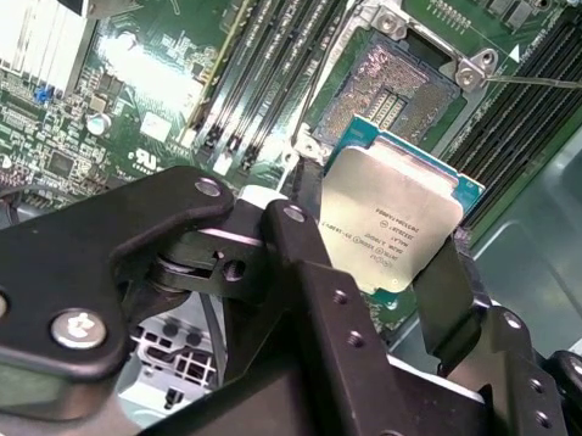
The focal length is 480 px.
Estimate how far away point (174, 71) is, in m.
0.230
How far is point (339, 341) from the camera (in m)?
0.076
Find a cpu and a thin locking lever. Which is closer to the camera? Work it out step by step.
Cpu: pixel (389, 233), depth ≈ 14.8 cm
Thin locking lever: pixel (550, 82), depth ≈ 23.4 cm
Comparison: 14.8 < 23.4
Closer to the camera: cpu
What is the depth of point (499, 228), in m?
0.274
